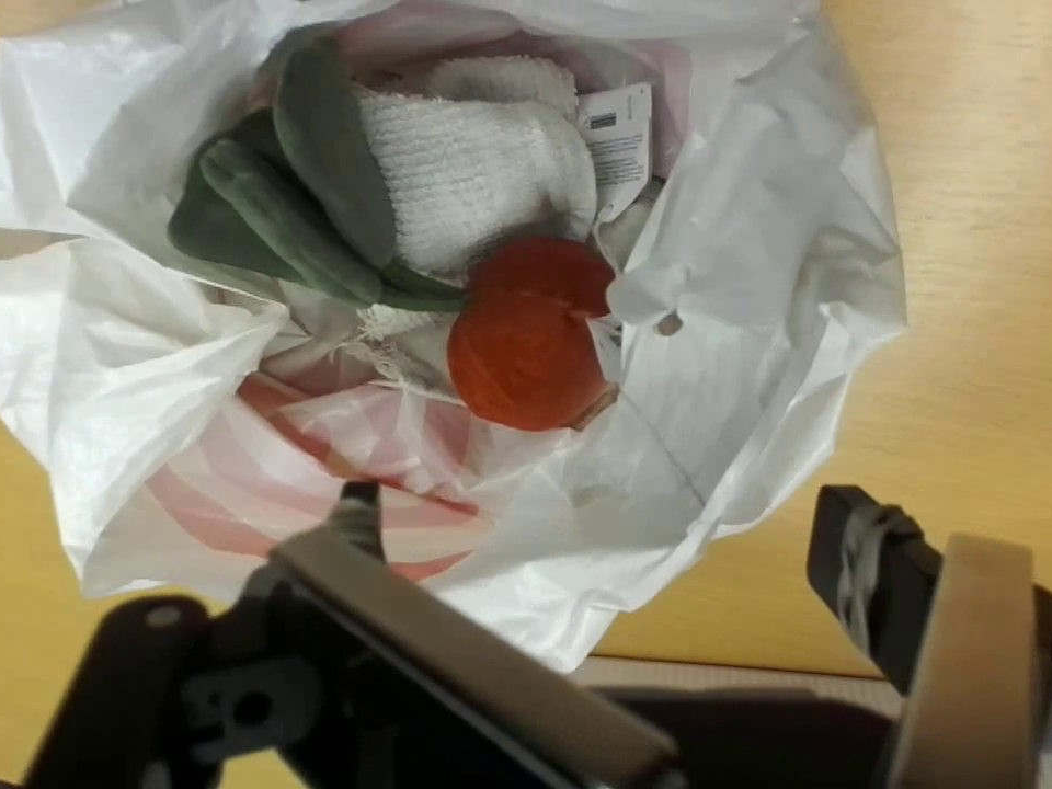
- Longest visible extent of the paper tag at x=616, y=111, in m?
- It comes to about 0.047 metres.
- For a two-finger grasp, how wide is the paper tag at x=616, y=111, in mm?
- Just about 22 millimetres.
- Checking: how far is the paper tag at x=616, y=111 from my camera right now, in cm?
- The camera is 30.3 centimetres from the paper tag at x=616, y=111.
